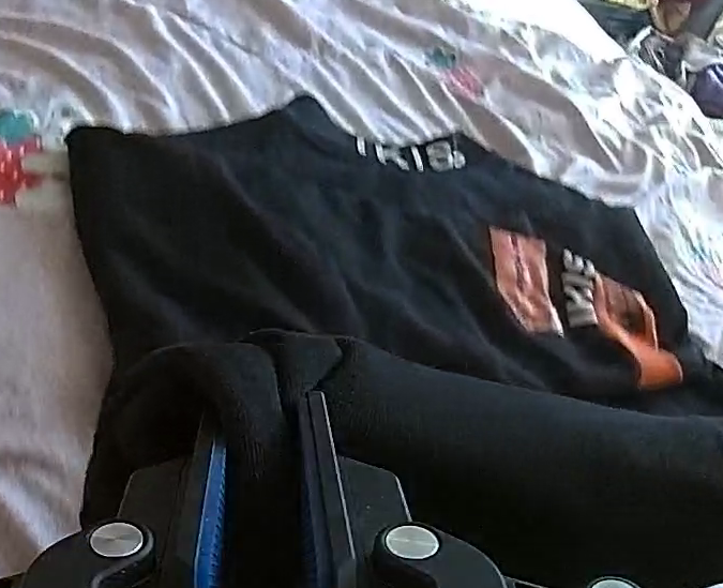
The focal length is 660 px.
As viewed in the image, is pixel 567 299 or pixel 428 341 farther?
pixel 567 299

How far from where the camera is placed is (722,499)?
6.51 inches

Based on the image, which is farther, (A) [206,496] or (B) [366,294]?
(B) [366,294]

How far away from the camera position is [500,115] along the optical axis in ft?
1.76

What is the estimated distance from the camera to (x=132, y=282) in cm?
26.2

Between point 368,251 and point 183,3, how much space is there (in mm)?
264

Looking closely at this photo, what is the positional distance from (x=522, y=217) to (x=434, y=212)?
3.08 inches

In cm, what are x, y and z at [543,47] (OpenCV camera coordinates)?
(22.8, -29.1, 74.0)

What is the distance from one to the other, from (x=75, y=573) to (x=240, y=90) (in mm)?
386

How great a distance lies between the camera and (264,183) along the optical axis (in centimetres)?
32.3

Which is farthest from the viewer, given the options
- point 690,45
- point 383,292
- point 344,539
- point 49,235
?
point 690,45

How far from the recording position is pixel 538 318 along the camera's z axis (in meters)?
0.36

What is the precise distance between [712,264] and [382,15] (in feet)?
1.25

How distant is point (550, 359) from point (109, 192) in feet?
0.76

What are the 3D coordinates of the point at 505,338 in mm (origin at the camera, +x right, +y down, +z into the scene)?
(73, 23, 327)

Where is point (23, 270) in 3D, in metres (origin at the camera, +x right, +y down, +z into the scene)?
(-0.145, -0.009, 0.258)

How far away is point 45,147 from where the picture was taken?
0.31 meters

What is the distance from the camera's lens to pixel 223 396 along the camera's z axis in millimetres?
110

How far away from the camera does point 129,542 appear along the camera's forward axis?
0.241 ft

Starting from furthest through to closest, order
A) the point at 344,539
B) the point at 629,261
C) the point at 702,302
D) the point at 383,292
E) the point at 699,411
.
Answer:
the point at 702,302, the point at 629,261, the point at 699,411, the point at 383,292, the point at 344,539

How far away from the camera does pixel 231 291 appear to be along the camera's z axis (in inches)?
10.76

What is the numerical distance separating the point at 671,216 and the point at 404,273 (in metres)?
0.35
